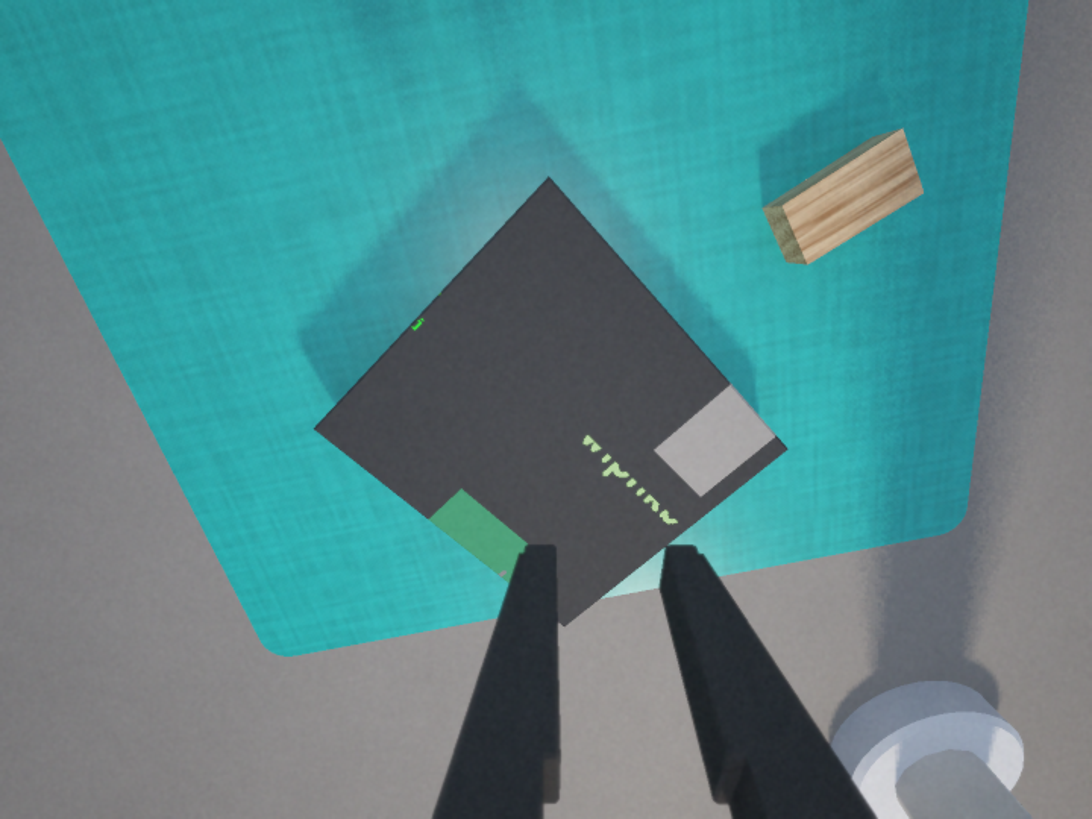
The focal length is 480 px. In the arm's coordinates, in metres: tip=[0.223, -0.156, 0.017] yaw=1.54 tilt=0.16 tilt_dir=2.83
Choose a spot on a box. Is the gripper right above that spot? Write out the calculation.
Box: at (552, 410)
Where the gripper would land: (576, 438)
Error right in the image ~ -0.008 m
Error up in the image ~ 0.011 m
Image right, in the arm's axes = (cos(yaw), sin(yaw)) = (cos(1.54), sin(1.54)) = (0.031, 1.000)
Image up, in the arm's axes = (-sin(yaw), cos(yaw)) = (-1.000, 0.031)
Move = error right * image right + error up * image up = -0.008 * (0.031, 1.000) + 0.011 * (-1.000, 0.031) = (-0.011, -0.008) m
New position = tip + move = (0.223, -0.156) + (-0.011, -0.008) = (0.212, -0.164) m
Length of the move = sqrt((-0.011)**2 + (-0.008)**2) = 0.014 m
Lined up (within 0.02 m)? 0.014 < 0.02, so yes
